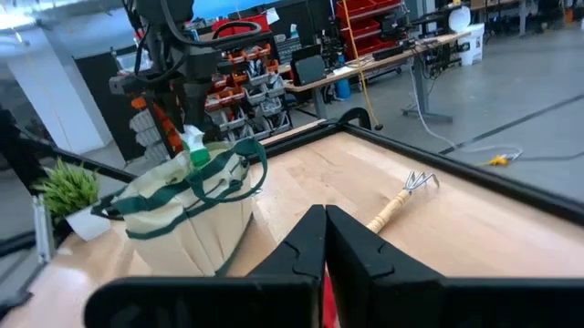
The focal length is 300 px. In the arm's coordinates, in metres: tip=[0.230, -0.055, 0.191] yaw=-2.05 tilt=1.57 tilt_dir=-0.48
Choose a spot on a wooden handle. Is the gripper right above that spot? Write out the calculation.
Wooden handle: pixel (381, 219)
Where the gripper would land: below the image
Error right in the image: about 0.061 m
Error up in the image: about 0.251 m
Image right, in the arm's axes = (cos(yaw), sin(yaw)) = (cos(-2.05), sin(-2.05)) = (-0.461, -0.887)
Image up, in the arm's axes = (-sin(yaw), cos(yaw)) = (0.887, -0.461)
Move = error right * image right + error up * image up = 0.061 * (-0.461, -0.887) + 0.251 * (0.887, -0.461) = (0.195, -0.170) m
Goal = tip + move = (0.230, -0.055) + (0.195, -0.170) = (0.425, -0.225) m
Distance to move = sqrt(0.195^2 + (-0.170)^2) = 0.259 m
Lined up (within 0.02 m)? 0.259 >= 0.02, so no
